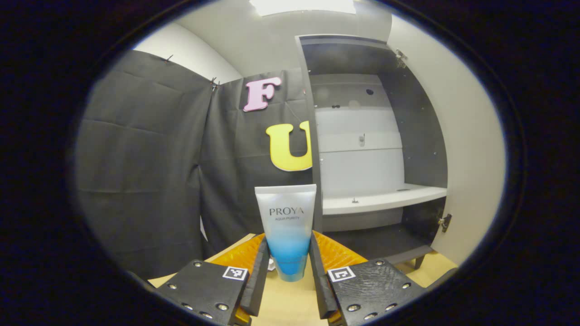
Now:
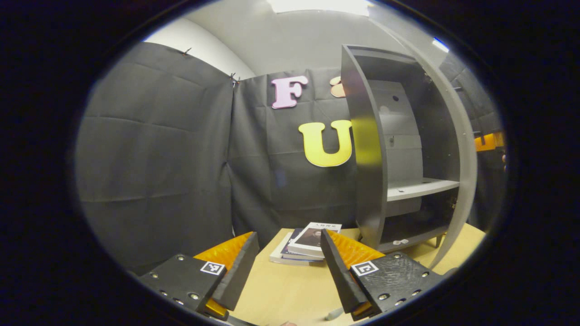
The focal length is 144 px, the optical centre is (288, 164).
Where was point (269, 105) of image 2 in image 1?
[241, 108]
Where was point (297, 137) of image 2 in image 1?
[264, 139]
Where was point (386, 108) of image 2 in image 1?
[356, 103]
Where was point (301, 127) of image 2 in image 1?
[268, 130]
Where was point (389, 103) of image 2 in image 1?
[360, 97]
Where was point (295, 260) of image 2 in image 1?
hidden
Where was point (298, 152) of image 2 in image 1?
[264, 155]
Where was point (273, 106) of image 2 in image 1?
[245, 108]
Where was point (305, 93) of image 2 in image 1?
[277, 95]
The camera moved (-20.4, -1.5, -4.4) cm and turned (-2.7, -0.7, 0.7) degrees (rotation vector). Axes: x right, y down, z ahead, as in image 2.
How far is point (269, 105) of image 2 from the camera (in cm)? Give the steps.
Same point in image 1: (241, 108)
Lens distortion: too large to triangulate
Depth by eye ≈ 100.3 cm
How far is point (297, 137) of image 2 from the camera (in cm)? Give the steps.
Same point in image 1: (264, 139)
Lens distortion: small
Corrected for the turn = (264, 139) rotated by (2.7, 0.7, -0.7) degrees = (265, 132)
Parallax in x = 265 − 297 = -32 px
Pixels from centre = 265 − 288 = -23 px
Depth = (focal length × move right − pixels from centre × move ahead) ÷ parallax = (144 × (-20.4) − (-23) × (-4.4)) ÷ (-32) = (-2937.6 − 101.2) ÷ (-32) = -3038.8 ÷ (-32) = 95.0 cm
